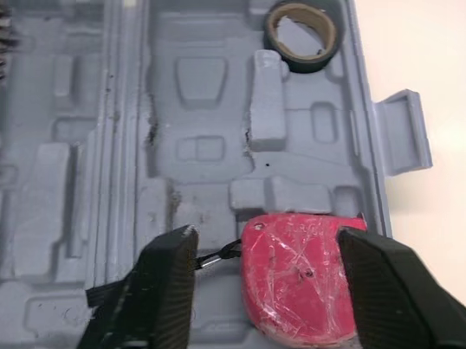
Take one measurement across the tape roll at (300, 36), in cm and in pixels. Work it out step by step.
Real span: about 4.3 cm
Endpoints: (264, 36), (342, 36)
Span in pixels = 342 - 264 = 78 px
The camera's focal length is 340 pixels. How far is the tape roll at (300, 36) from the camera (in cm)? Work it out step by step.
Distance = focal length * real span / span in pixels = 340 * 4.3 / 78 = 18.7 cm
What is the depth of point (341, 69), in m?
0.183
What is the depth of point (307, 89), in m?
0.186
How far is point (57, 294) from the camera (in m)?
0.152
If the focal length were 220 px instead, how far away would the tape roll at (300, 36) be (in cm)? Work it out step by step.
Distance = focal length * real span / span in pixels = 220 * 4.3 / 78 = 12.1 cm
